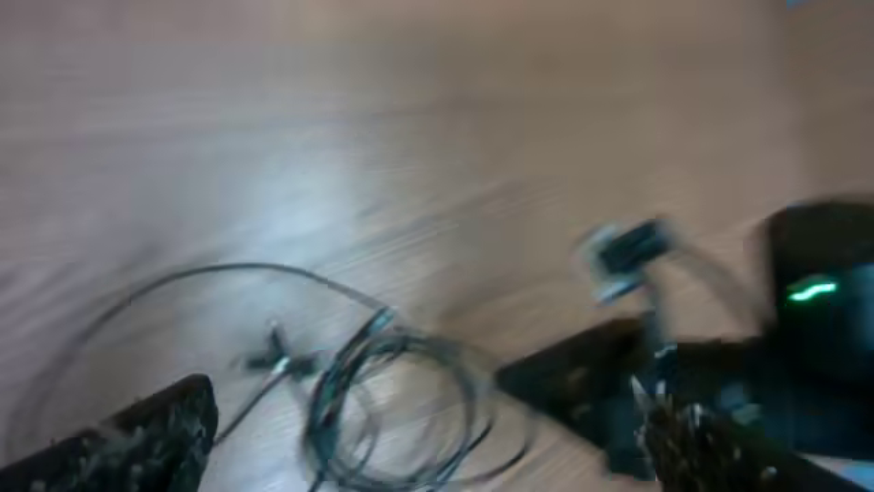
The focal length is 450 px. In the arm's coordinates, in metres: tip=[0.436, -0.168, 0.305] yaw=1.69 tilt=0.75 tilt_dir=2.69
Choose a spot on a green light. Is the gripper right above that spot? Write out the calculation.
Green light: pixel (813, 290)
Spot straight below the gripper: (271, 337)
Offset right in the picture ≈ 0.178 m
Offset up in the picture ≈ 0.030 m
Picture right, in the arm's axes = (cos(yaw), sin(yaw)) = (cos(1.69), sin(1.69)) = (-0.119, 0.993)
Picture up, in the arm's axes = (-sin(yaw), cos(yaw)) = (-0.993, -0.119)
Move = offset right × picture right + offset up × picture up = 0.178 × (-0.119, 0.993) + 0.030 × (-0.993, -0.119) = (-0.051, 0.173) m
New position = tip + move = (0.436, -0.168) + (-0.051, 0.173) = (0.385, 0.005) m
Distance to move = √((-0.051)² + 0.173²) = 0.180 m
Lined up (within 0.02 m)? 0.180 ≥ 0.02, so no
